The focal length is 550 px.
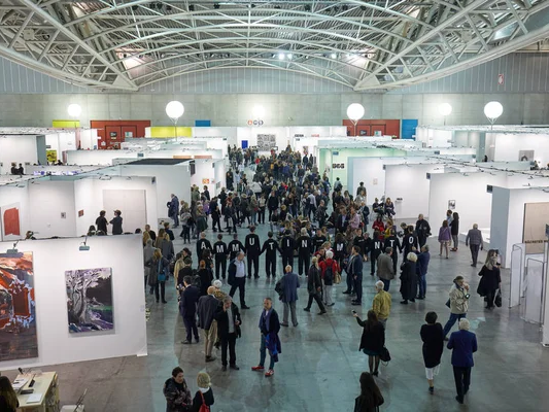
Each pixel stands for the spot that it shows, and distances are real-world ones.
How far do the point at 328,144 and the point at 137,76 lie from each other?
72.1 ft

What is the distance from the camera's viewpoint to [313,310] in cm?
1097

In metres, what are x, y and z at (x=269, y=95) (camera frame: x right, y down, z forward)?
(-0.41, -8.89, 44.29)

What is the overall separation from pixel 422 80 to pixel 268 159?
11498 millimetres

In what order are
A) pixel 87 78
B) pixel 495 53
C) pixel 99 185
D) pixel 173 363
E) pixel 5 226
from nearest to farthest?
1. pixel 173 363
2. pixel 5 226
3. pixel 99 185
4. pixel 495 53
5. pixel 87 78

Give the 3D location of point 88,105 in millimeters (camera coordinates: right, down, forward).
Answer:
(-14816, -7985, 44085)

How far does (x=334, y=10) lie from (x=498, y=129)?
35.7 ft

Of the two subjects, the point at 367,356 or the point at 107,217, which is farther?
the point at 107,217

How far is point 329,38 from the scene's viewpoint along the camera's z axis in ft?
115

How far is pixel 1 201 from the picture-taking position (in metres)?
13.9

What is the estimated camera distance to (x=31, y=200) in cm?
1554

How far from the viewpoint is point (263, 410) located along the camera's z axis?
7.18 metres

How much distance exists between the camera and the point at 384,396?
7.56 meters

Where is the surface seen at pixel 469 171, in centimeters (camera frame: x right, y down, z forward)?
(640, -114, 1804)

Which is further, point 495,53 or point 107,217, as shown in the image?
point 495,53

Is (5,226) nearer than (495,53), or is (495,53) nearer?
(5,226)

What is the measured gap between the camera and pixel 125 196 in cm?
1711

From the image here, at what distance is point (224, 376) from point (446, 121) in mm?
40830

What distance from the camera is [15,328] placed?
8.40 meters

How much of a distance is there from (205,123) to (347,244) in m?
32.9

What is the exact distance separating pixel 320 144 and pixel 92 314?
62.9 feet

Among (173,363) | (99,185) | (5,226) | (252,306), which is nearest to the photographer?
(173,363)

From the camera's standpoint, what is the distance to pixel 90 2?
22.9 metres
